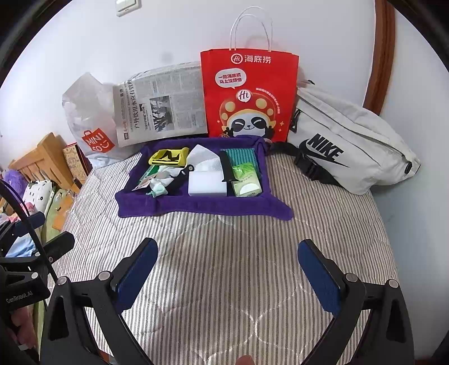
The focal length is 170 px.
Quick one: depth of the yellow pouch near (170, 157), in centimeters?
Roughly 42.2 cm from the viewpoint.
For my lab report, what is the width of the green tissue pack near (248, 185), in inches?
The green tissue pack near (248, 185): about 2.2 in.
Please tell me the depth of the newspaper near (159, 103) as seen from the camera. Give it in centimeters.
I'd say 40.4 cm.
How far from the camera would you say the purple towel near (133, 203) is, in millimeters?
That's 349 mm.
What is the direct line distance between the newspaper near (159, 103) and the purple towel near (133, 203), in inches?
It's about 10.8 in.
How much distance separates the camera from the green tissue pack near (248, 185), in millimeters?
358 mm or so.
